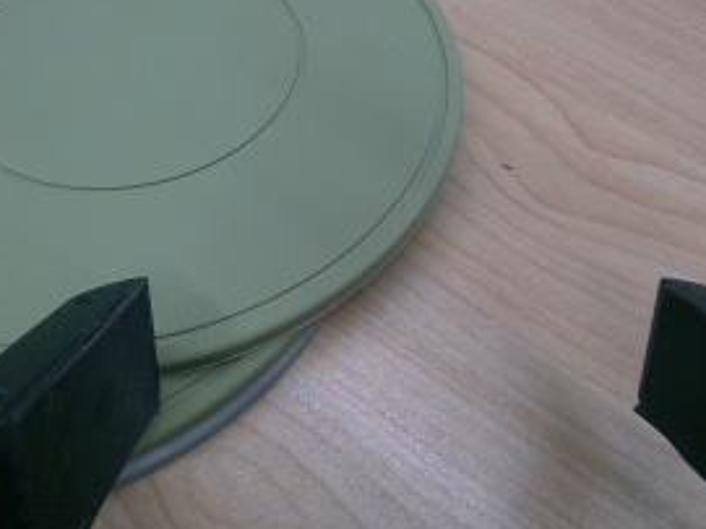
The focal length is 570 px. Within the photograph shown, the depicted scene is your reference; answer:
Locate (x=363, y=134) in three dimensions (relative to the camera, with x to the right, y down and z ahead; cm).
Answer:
(0.2, -2.7, 11.7)

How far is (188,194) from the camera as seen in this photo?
4.12 inches

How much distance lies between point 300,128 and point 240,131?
0.018 m

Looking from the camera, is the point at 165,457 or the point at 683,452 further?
the point at 165,457

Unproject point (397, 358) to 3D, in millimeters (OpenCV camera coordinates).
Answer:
(9, 19, 117)

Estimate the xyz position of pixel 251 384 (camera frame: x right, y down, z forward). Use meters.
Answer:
(-0.020, 0.023, 0.109)

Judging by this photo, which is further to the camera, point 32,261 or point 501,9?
point 501,9

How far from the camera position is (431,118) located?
12.1 cm

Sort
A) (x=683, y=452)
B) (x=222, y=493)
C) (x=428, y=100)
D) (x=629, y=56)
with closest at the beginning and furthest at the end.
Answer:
(x=683, y=452) < (x=222, y=493) < (x=428, y=100) < (x=629, y=56)

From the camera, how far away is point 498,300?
0.409ft

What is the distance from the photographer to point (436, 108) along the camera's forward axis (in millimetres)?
124

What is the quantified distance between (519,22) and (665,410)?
0.429 ft

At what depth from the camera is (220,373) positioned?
4.22 inches

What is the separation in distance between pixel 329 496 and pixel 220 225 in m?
0.057

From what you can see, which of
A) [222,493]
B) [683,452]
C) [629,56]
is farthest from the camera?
[629,56]

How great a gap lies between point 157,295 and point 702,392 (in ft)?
0.285

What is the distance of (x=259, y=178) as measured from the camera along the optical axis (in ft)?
0.391

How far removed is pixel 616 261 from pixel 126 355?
10.8cm

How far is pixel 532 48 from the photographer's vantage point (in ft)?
0.547

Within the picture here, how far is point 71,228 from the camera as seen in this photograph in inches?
3.92

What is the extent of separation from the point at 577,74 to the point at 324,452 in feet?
0.416

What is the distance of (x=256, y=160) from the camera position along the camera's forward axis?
0.118m
